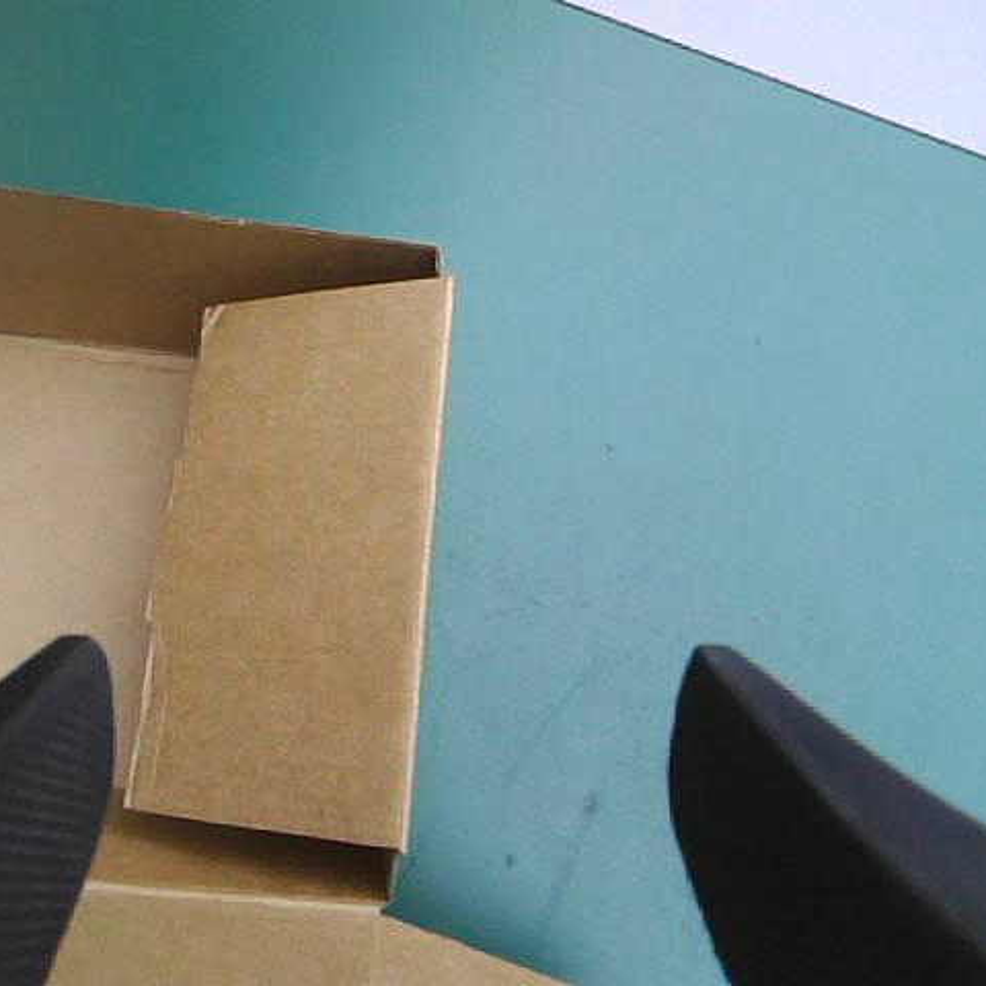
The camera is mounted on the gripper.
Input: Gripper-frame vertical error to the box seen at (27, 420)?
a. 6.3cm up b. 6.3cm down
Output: b. 6.3cm down
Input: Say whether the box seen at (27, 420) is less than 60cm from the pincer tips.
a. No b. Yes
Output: b. Yes
